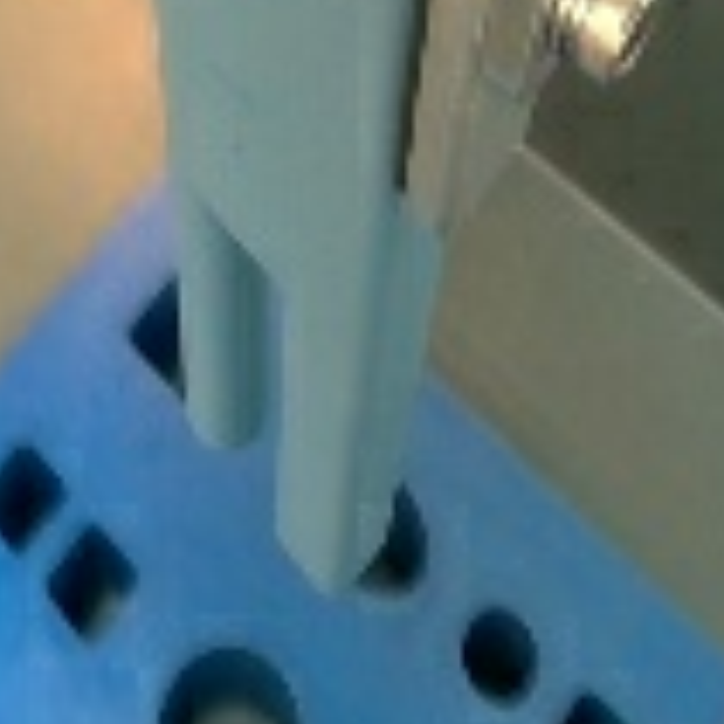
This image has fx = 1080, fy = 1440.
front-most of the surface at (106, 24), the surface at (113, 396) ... The surface at (113, 396)
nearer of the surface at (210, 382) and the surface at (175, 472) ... The surface at (210, 382)
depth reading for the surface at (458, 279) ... 44.1 cm
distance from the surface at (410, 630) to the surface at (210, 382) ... 13.9 cm
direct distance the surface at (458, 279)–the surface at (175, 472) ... 14.7 cm
